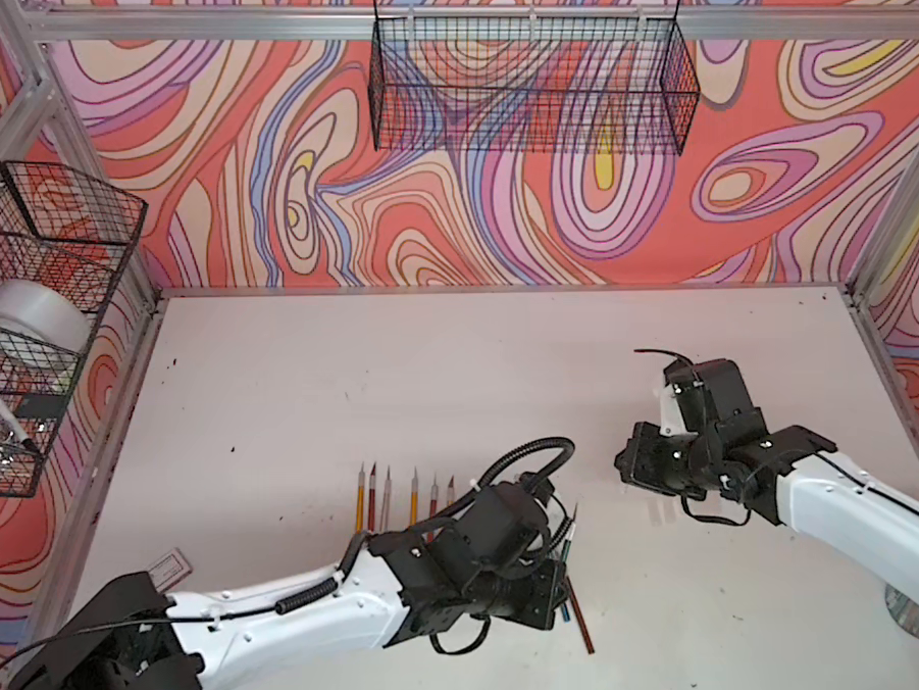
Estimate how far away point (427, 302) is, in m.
1.253
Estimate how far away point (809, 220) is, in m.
1.184
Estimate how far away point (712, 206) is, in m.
1.158
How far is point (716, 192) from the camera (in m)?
1.140
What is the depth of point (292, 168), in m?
1.099
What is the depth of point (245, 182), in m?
1.111
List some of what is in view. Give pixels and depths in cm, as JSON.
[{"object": "white tape roll", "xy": [23, 317], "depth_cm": 75.4}]
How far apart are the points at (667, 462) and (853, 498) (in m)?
0.224
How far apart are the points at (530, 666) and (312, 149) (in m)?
0.752
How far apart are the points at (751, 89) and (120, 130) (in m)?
0.865
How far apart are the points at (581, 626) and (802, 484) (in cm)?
37.7
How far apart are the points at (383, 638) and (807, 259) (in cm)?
98.7
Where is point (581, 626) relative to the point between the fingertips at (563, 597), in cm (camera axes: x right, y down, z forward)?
3.0, 5.4, 6.5
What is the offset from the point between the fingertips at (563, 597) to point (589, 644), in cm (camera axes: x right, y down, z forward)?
3.6, 7.1, 5.3
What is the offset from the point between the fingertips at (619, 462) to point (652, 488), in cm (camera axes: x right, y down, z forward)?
1.6, 1.4, -9.8
